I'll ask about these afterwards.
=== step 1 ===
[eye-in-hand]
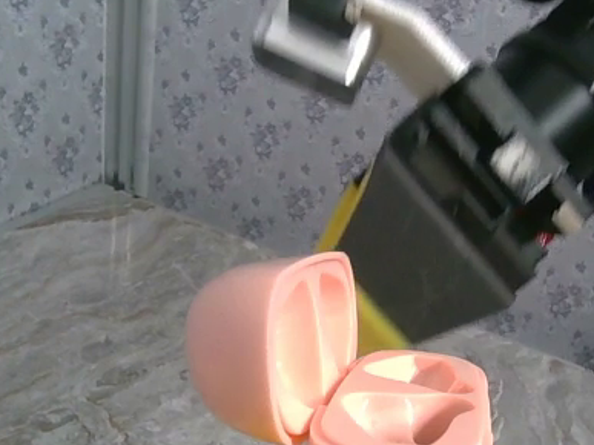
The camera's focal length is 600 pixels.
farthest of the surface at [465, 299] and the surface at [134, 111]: the surface at [134, 111]
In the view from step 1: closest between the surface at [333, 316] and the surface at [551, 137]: the surface at [333, 316]
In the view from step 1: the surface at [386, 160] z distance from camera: 0.158 m
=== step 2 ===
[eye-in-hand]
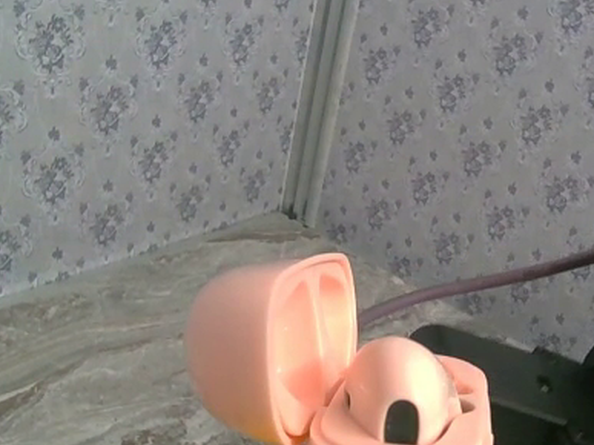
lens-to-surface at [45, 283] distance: 0.649 m
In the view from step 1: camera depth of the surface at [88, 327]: 0.540 m
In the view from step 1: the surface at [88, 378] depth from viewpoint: 0.488 m
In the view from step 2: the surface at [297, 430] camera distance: 0.064 m
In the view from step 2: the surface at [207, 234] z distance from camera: 0.792 m
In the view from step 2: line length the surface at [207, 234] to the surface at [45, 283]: 0.209 m
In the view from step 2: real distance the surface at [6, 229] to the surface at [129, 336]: 0.152 m
